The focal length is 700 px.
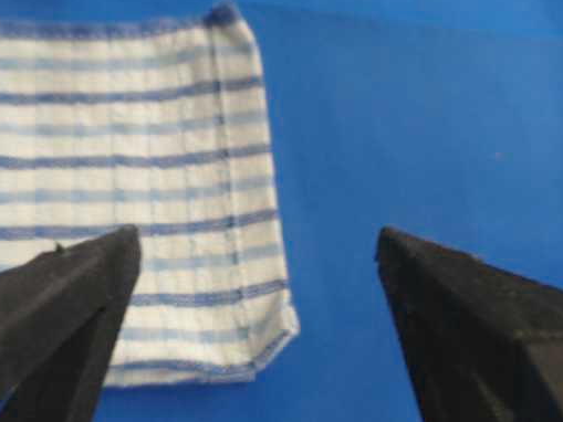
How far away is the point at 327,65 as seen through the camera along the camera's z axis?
0.308 meters

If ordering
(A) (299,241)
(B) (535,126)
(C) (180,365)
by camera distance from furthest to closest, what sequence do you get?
(B) (535,126) → (A) (299,241) → (C) (180,365)

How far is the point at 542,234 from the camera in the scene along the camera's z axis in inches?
12.15

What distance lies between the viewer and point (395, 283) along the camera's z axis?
153 millimetres

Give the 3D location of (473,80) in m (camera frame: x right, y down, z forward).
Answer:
(0.089, -0.061, 0.329)

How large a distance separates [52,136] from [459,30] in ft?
0.644

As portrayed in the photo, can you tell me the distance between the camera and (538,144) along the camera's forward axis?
0.327 meters

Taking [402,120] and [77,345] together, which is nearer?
[77,345]

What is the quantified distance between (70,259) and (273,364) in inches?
5.41

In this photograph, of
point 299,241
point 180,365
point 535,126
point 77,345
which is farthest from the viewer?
point 535,126

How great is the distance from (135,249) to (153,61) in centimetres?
13.4

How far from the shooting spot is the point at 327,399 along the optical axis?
0.835 ft

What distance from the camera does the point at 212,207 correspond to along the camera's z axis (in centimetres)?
25.9

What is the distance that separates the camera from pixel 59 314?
0.110 m

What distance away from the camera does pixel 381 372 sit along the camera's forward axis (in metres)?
0.264

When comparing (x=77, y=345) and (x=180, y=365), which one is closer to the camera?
(x=77, y=345)

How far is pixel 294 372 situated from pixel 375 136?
0.355 ft

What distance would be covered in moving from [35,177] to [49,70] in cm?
4.4

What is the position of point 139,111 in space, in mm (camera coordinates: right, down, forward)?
(-54, -38, 269)

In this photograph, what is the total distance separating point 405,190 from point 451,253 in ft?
0.516

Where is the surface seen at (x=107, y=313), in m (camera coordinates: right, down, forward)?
(-0.035, 0.021, 0.141)

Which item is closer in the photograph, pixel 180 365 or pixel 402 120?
pixel 180 365

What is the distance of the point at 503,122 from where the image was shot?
0.325 metres
